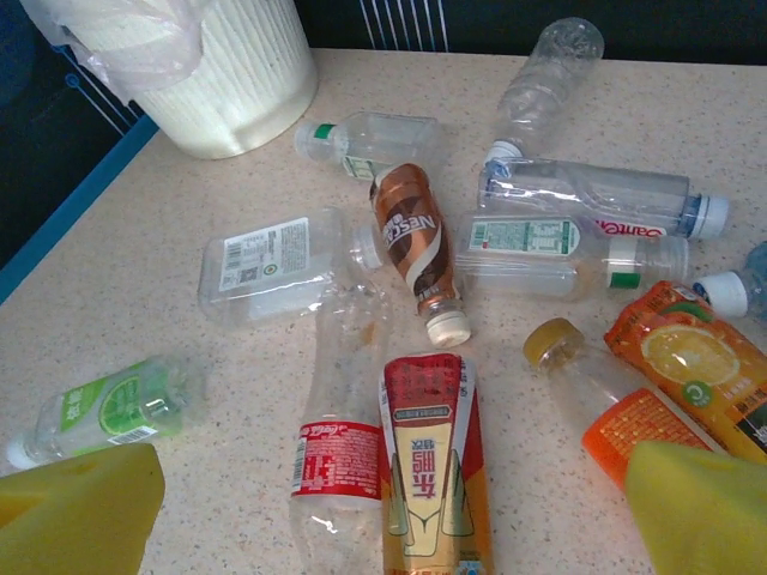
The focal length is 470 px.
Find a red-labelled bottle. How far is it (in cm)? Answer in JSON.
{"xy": [334, 455], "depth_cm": 29.4}
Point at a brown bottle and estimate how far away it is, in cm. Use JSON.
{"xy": [411, 234], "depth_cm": 38.1}
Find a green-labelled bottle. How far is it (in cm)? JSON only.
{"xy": [114, 413], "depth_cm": 36.4}
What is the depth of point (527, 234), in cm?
34.5
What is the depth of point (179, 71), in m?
0.43
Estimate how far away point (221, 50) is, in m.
0.44
